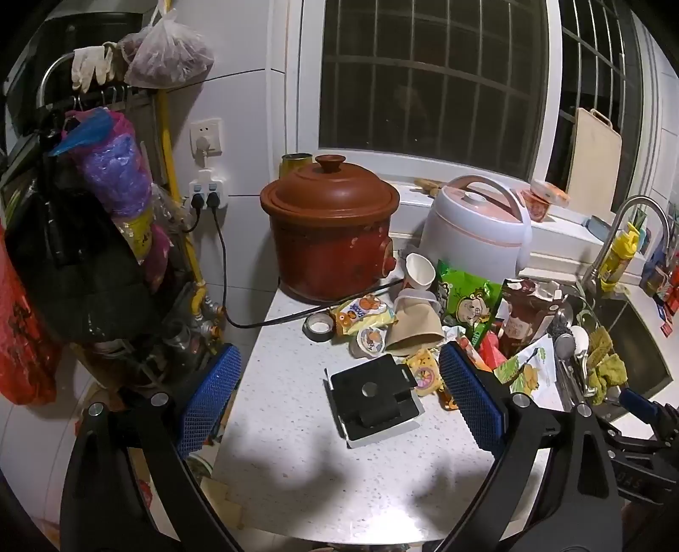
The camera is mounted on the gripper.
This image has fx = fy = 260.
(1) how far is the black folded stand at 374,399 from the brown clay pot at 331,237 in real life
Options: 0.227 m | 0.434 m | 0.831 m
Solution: 0.227 m
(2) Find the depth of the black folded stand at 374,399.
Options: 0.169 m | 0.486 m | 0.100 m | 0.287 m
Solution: 0.287 m
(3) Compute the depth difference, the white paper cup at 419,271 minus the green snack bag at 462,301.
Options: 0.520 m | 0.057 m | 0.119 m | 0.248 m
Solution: 0.057 m
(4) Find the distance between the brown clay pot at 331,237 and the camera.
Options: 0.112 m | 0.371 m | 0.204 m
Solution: 0.371 m
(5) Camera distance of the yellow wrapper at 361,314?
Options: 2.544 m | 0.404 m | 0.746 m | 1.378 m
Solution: 0.404 m
